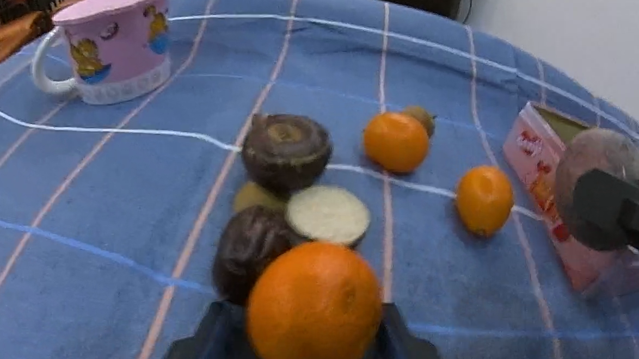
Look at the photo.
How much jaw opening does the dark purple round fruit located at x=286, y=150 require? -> 1.4 in.
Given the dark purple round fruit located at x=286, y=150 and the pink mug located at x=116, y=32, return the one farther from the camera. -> The pink mug.
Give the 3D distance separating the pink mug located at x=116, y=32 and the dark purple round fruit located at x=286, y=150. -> 6.8 in.
